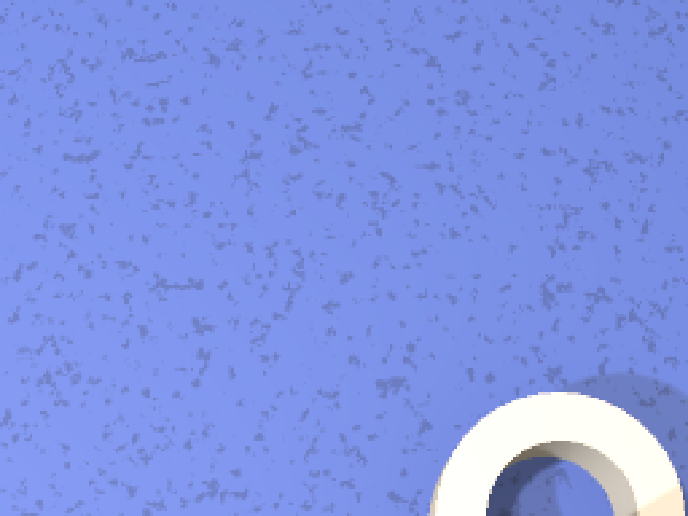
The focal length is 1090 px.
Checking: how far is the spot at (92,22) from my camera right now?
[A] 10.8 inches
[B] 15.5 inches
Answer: [A]
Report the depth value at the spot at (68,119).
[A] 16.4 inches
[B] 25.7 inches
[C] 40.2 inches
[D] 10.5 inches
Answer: [D]
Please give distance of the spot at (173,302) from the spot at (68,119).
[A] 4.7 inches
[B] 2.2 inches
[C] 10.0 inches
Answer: [B]
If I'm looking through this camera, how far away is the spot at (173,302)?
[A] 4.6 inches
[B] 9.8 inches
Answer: [B]
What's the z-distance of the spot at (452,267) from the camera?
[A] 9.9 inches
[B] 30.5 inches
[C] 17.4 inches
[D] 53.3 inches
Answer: [A]
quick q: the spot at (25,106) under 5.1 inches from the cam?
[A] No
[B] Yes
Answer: [A]
